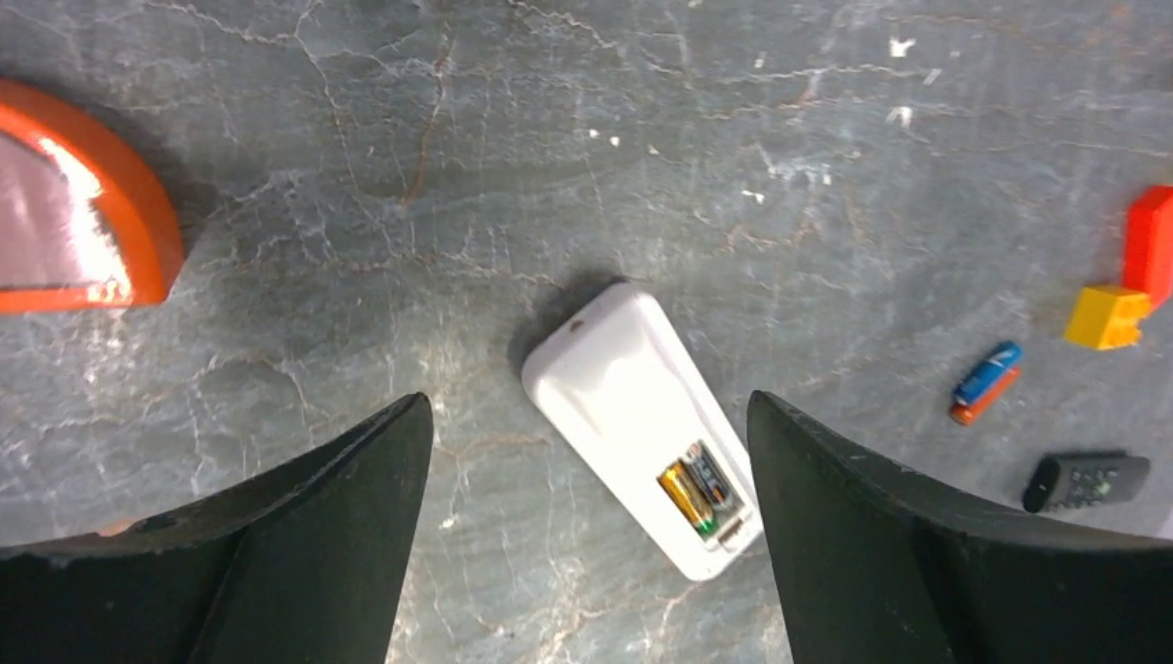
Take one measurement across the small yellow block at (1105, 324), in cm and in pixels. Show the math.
Real size ≈ 3.5 cm
Endpoints: (1099, 349), (1117, 287)
Apparent size = √((1117 - 1099)² + (349 - 287)²) = 65 px
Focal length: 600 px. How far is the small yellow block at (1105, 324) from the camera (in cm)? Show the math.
Distance from the camera = focal length × real size / apparent size = 600 × 3.5 / 65 = 32.3 cm
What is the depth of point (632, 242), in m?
0.190
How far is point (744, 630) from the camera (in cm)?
30.0
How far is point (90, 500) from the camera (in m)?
0.146
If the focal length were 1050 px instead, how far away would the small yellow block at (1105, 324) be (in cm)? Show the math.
Distance from the camera = focal length × real size / apparent size = 1050 × 3.5 / 65 = 56.5 cm
